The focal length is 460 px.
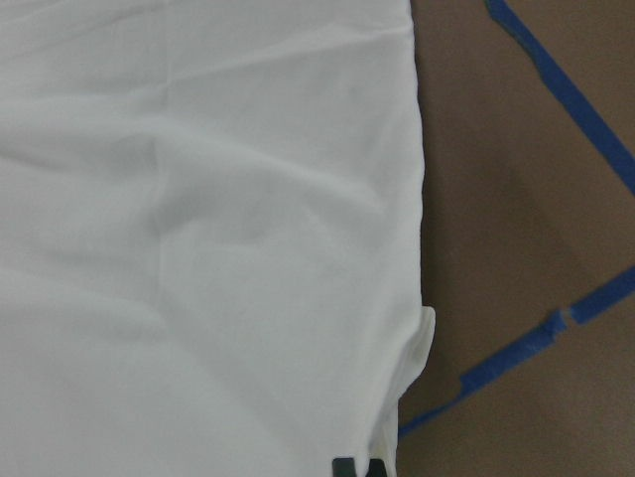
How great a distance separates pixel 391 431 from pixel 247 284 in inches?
4.05

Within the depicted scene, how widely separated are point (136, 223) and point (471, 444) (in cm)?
20.6

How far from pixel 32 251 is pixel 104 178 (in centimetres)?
6.1

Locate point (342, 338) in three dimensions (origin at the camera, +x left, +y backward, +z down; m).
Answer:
(-0.012, -0.221, 0.049)

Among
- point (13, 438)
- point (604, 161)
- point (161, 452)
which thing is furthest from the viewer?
point (13, 438)

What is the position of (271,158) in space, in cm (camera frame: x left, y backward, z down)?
(2.5, -24.0, -4.1)

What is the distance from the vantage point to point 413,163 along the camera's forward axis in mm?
228

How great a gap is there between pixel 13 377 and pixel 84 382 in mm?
46

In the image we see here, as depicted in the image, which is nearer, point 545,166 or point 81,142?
point 545,166

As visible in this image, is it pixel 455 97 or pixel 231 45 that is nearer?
pixel 455 97

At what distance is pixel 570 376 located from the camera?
0.695ft

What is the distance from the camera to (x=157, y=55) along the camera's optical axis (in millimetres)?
254

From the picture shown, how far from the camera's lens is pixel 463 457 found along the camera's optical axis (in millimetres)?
219

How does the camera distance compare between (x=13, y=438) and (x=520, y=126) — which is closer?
(x=520, y=126)

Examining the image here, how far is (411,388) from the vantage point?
0.738ft

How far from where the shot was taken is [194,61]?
251mm

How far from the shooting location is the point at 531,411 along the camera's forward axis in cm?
21.4

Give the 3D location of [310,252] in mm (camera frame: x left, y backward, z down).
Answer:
(4, -234, 8)

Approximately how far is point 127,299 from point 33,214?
0.253ft

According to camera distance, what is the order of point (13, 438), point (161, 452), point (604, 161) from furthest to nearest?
point (13, 438) → point (161, 452) → point (604, 161)

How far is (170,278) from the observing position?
9.76 inches

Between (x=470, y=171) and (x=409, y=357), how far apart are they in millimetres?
95

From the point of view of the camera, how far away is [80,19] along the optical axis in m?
0.26
